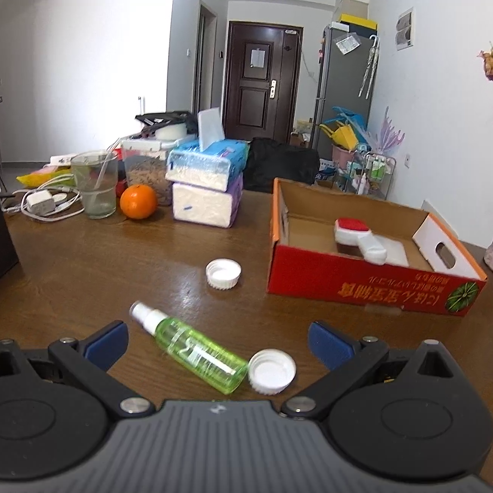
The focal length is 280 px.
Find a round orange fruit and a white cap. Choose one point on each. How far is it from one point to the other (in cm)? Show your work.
Round orange fruit: pixel (139, 201), depth ~ 44.8 cm
White cap: pixel (272, 370), depth ~ 23.1 cm
Difference in the image plane ~ 25.8 cm
Depth difference = 44.8 - 23.1 = 21.7 cm
Straight-line distance = sqrt(difference in the image plane**2 + depth difference**2) = sqrt(25.8**2 + 21.7**2) = 33.7 cm
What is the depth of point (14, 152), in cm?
307.2
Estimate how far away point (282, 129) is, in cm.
425.0
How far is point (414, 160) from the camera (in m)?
1.41
